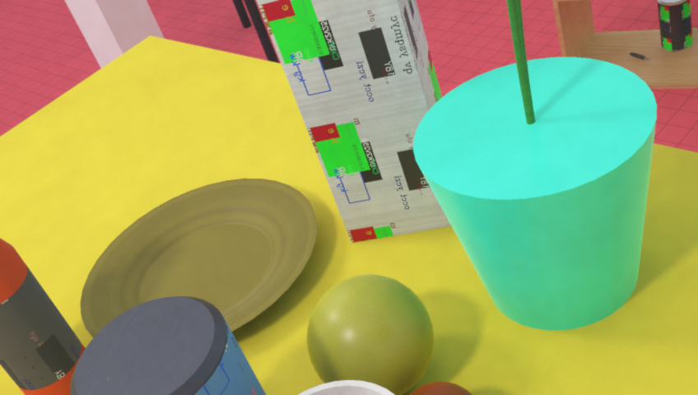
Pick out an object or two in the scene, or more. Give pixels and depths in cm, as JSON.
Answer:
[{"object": "plate", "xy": [207, 252], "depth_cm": 60.2}, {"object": "ball", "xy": [370, 333], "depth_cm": 41.7}]

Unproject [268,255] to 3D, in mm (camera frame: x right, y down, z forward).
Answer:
(-54, 39, 579)

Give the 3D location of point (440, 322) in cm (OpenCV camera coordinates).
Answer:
(5.3, 7.1, 49.0)

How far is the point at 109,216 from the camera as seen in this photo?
2.248ft

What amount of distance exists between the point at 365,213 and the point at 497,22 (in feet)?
5.966

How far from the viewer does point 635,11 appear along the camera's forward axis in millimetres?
2104

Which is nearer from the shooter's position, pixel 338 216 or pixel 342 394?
pixel 342 394

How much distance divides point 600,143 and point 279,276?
0.231 metres

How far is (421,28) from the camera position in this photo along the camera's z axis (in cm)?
53.0

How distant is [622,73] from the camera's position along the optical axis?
0.437m

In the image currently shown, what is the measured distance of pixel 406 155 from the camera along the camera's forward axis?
1.706 feet

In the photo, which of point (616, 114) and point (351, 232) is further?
point (351, 232)

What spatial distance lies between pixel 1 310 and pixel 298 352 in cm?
17.1

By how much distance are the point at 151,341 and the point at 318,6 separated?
200mm

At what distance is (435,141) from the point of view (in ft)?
1.440

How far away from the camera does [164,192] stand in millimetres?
689

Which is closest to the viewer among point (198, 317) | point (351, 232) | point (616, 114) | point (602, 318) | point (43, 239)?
point (198, 317)

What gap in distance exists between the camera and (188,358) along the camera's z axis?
0.364 meters
